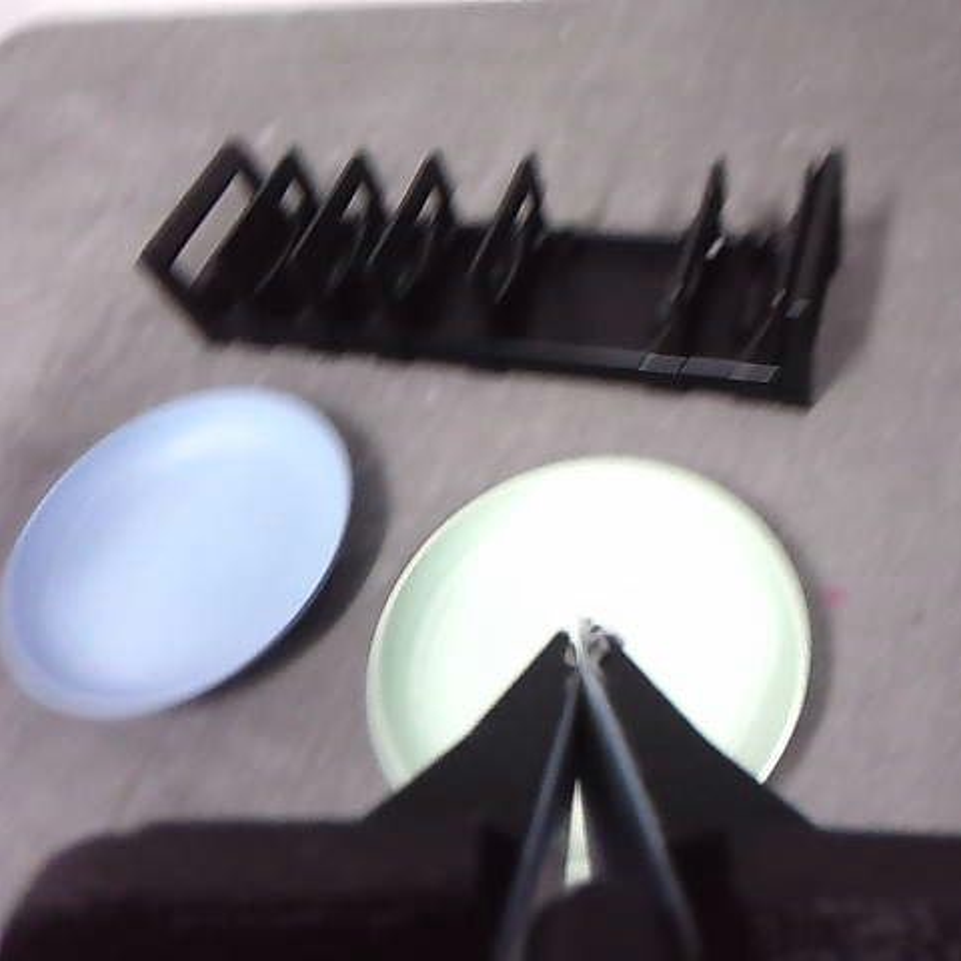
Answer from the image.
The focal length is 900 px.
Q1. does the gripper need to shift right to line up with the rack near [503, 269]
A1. No.

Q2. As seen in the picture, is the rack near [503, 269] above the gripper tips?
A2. Yes.

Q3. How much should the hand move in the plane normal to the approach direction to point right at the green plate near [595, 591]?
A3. It's 0.3 centimeters right and 14.3 centimeters down in the gripper's frame.

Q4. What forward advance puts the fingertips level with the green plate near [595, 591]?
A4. 28.2 centimeters ahead.

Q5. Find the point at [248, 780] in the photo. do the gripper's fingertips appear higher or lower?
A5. In the photo, the gripper's fingertips appear higher than the point at [248, 780].

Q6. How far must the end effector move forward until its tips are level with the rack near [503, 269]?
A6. Around 44.7 centimeters to go.

